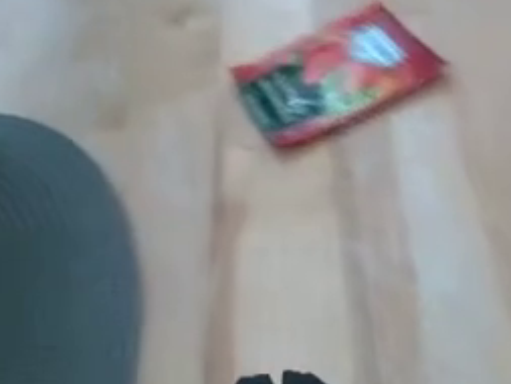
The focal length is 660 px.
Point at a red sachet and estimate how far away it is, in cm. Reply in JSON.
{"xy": [334, 77], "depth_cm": 27.7}
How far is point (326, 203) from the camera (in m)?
0.24
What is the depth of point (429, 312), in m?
0.20
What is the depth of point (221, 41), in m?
0.33
